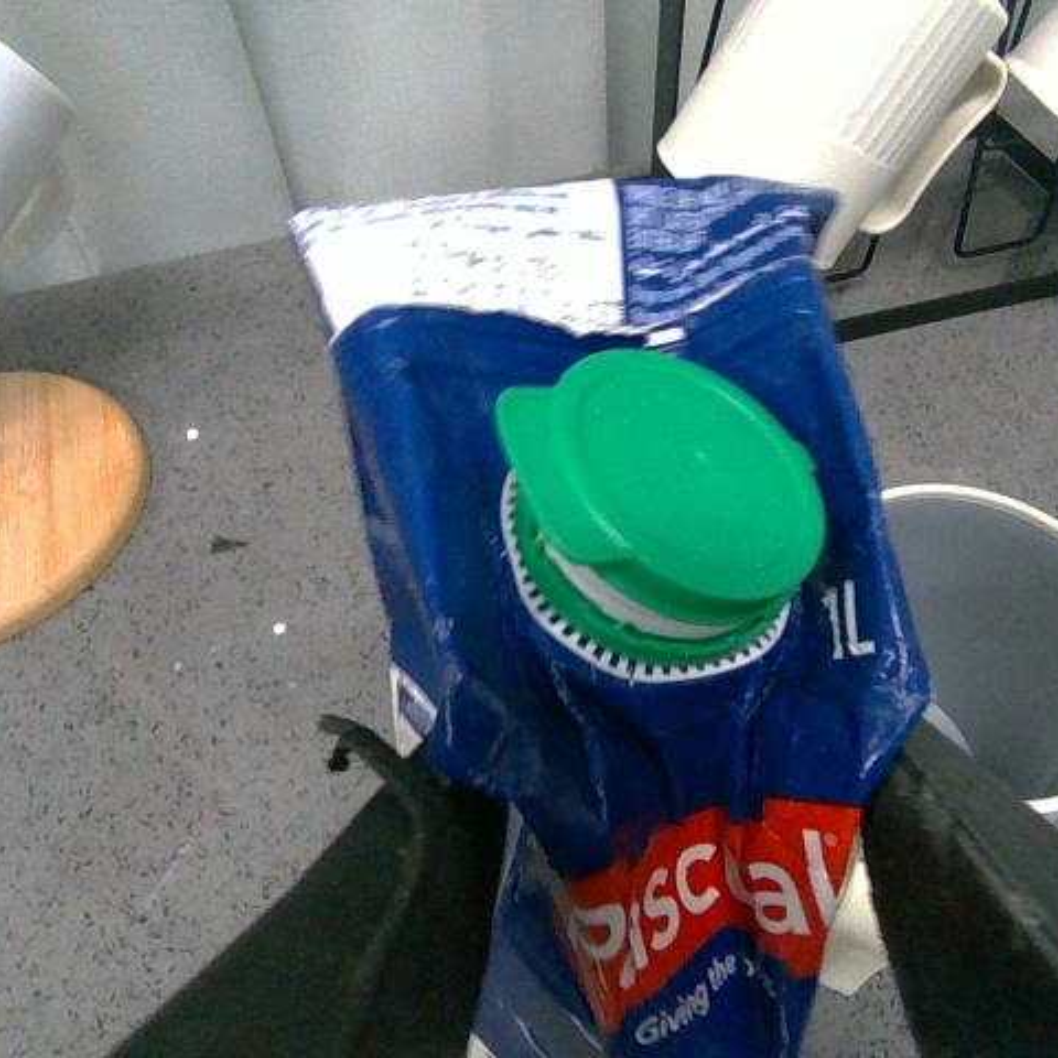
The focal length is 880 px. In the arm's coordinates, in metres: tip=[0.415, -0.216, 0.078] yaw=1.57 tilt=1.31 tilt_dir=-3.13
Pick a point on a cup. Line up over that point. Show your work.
Cup: at (849, 100)
Where the gripper would land: (676, 702)
Gap right in the image: about 0.074 m
Gap up in the image: about 0.244 m
Image right, in the arm's axes = (cos(yaw), sin(yaw)) = (cos(1.57), sin(1.57)) = (0.001, 1.000)
Image up, in the arm's axes = (-sin(yaw), cos(yaw)) = (-1.000, 0.001)
Move = gap right * image right + gap up * image up = 0.074 * (0.001, 1.000) + 0.244 * (-1.000, 0.001) = (-0.244, 0.074) m
Target = tip + move = (0.415, -0.216) + (-0.244, 0.074) = (0.171, -0.142) m
Length of the move = sqrt((-0.244)^2 + 0.074^2) = 0.255 m
Lined up already (within 0.02 m)? 0.255 >= 0.02, so no
